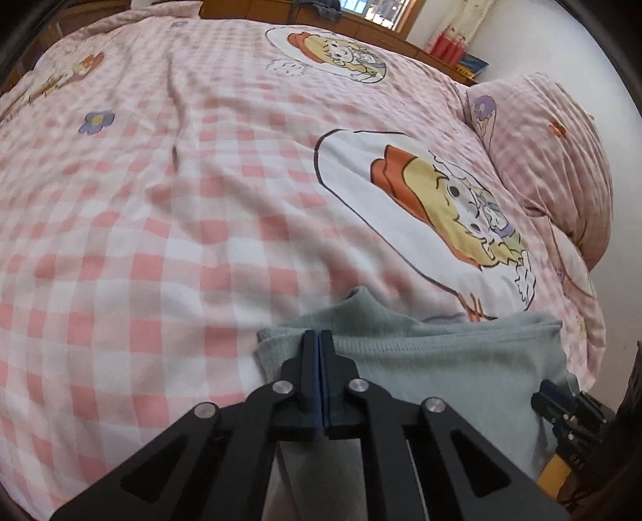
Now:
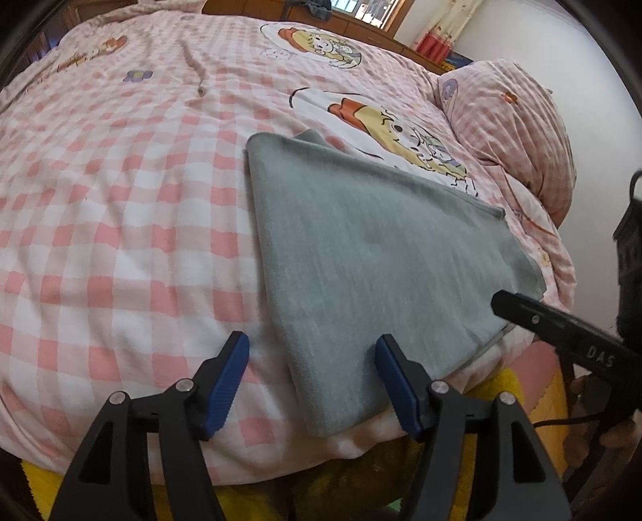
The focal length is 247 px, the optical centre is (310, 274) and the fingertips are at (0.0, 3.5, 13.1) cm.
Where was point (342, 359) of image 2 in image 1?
out of view
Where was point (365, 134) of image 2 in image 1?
[426, 226]
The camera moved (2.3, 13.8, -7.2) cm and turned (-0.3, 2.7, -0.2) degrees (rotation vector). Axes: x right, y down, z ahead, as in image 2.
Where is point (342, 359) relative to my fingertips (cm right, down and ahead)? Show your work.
In image 1: out of view, so can't triangulate
Estimated depth ≈ 11.2 cm
Right of the camera ≈ 1.5 cm
Down from the camera ≈ 4.1 cm
Offset = (right, down, depth) − fingertips = (1.5, 4.1, 11.2) − (0.0, 3.5, 13.1) = (1.5, 0.6, -1.9) cm
Between the fingers? yes
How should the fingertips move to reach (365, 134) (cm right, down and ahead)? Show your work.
In image 1: (426, 226)
Lens distortion: too large to triangulate
Estimated depth ≈ 26.7 cm
Right of the camera ≈ 6.9 cm
Down from the camera ≈ -17.5 cm
Offset = (right, down, depth) − fingertips = (6.9, -17.5, 26.7) − (0.0, 3.5, 13.1) = (6.9, -21.0, 13.6) cm
Between the fingers? no
